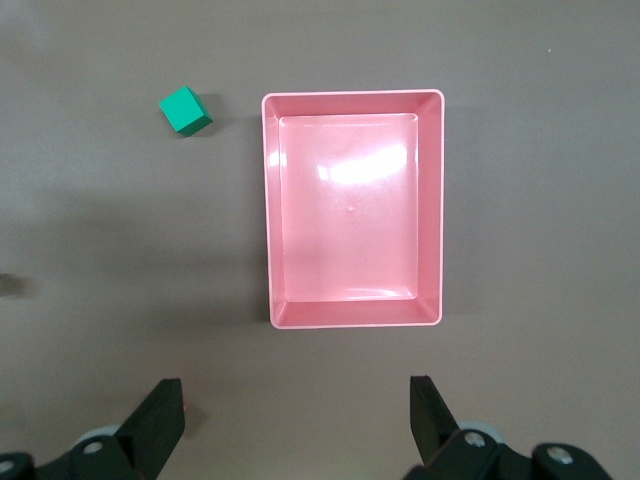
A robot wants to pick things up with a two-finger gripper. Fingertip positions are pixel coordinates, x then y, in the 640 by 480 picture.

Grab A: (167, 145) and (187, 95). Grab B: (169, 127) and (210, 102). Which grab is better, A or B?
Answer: B

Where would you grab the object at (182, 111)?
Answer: [[169, 125], [208, 100]]

